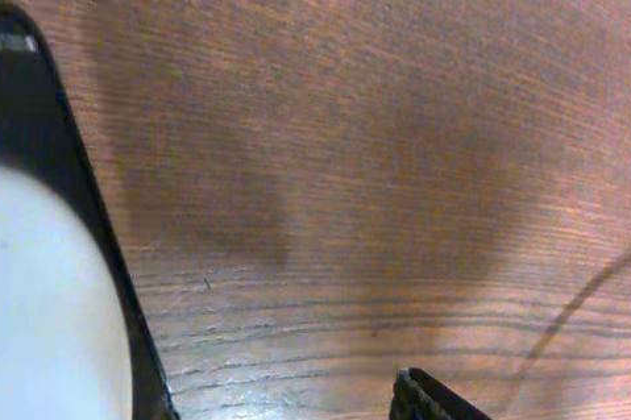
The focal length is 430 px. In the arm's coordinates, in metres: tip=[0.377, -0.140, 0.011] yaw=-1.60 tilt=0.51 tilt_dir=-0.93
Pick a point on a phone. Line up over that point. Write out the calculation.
Phone: pixel (4, 373)
Spot straight below the gripper: (228, 348)
Error right in the picture ~ -0.051 m
Error up in the picture ~ 0.008 m (as if seen from straight overhead; perspective puts the point's pixel below the landing spot)
Picture right, in the arm's axes = (cos(yaw), sin(yaw)) = (cos(-1.60), sin(-1.60)) = (-0.029, -1.000)
Picture up, in the arm's axes = (-sin(yaw), cos(yaw)) = (1.000, -0.029)
Move = error right * picture right + error up * picture up = -0.051 * (-0.029, -1.000) + 0.008 * (1.000, -0.029) = (0.009, 0.051) m
New position = tip + move = (0.377, -0.140) + (0.009, 0.051) = (0.386, -0.089) m
Length of the move = sqrt(0.009**2 + 0.051**2) = 0.052 m
Lined up before moving (within 0.02 m)? 0.052 >= 0.02, so no
